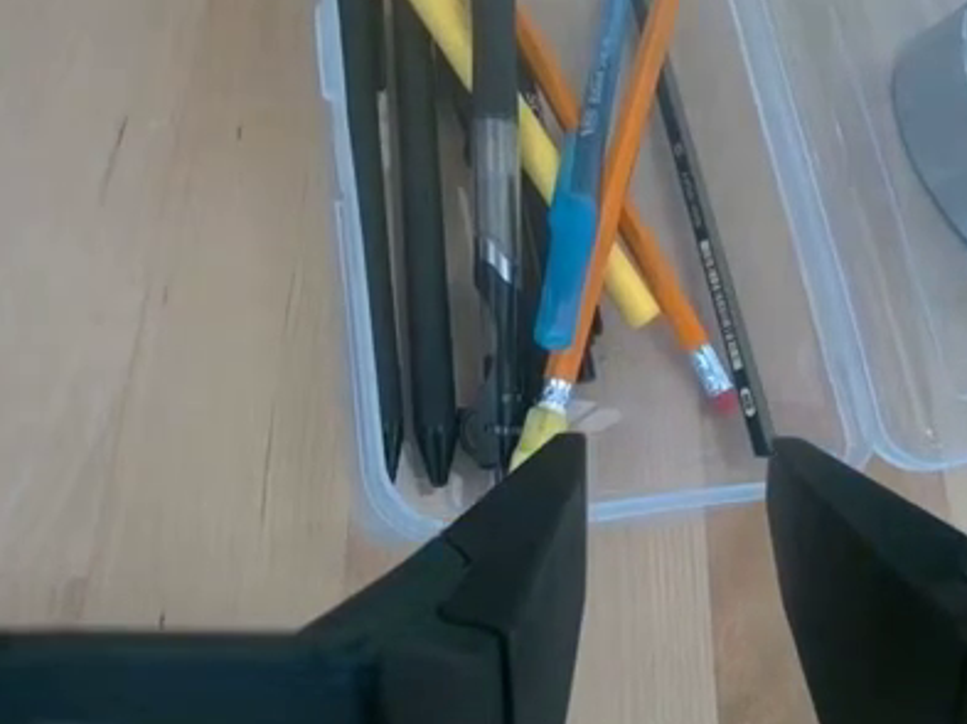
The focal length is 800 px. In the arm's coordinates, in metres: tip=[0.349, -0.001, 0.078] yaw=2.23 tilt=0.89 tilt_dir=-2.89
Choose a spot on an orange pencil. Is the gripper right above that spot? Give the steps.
Orange pencil: pixel (547, 414)
Spot straight below the gripper: (475, 588)
Gap right in the picture ≈ 0.009 m
Gap up in the picture ≈ 0.037 m
Picture right, in the arm's axes = (cos(yaw), sin(yaw)) = (cos(2.23), sin(2.23)) = (-0.612, 0.790)
Picture up, in the arm's axes = (-sin(yaw), cos(yaw)) = (-0.790, -0.612)
Move = gap right × picture right + gap up × picture up = 0.009 × (-0.612, 0.790) + 0.037 × (-0.790, -0.612) = (-0.035, -0.016) m
New position = tip + move = (0.349, -0.001) + (-0.035, -0.016) = (0.314, -0.017) m
Length of the move = √((-0.035)² + (-0.016)²) = 0.038 m
Lined up (within 0.02 m)? 0.038 ≥ 0.02, so no
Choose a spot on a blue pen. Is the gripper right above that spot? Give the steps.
Blue pen: pixel (577, 193)
Spot straight below the gripper: (475, 588)
Gap right in the picture ≈ 0.011 m
Gap up in the picture ≈ 0.094 m
Picture right, in the arm's axes = (cos(yaw), sin(yaw)) = (cos(2.23), sin(2.23)) = (-0.612, 0.790)
Picture up, in the arm's axes = (-sin(yaw), cos(yaw)) = (-0.790, -0.612)
Move = gap right × picture right + gap up × picture up = 0.011 × (-0.612, 0.790) + 0.094 × (-0.790, -0.612) = (-0.081, -0.049) m
New position = tip + move = (0.349, -0.001) + (-0.081, -0.049) = (0.268, -0.050) m
Length of the move = √((-0.081)² + (-0.049)²) = 0.095 m
Lined up (within 0.02 m)? 0.095 ≥ 0.02, so no
